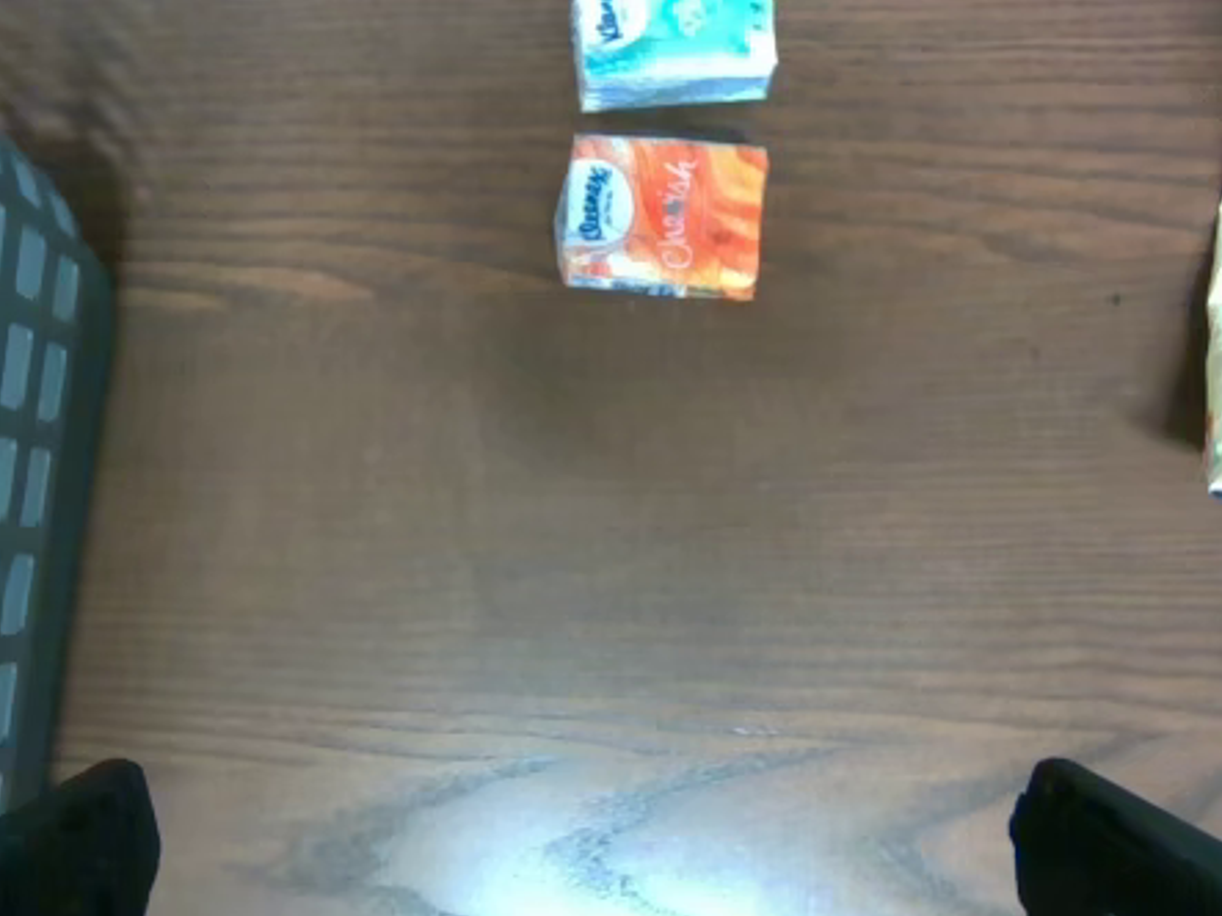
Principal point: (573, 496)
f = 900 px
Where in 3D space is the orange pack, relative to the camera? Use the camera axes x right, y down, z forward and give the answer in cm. (3.2, -11.1, 32.8)
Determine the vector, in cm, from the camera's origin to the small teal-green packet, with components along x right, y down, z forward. (3.5, -16.6, 33.3)
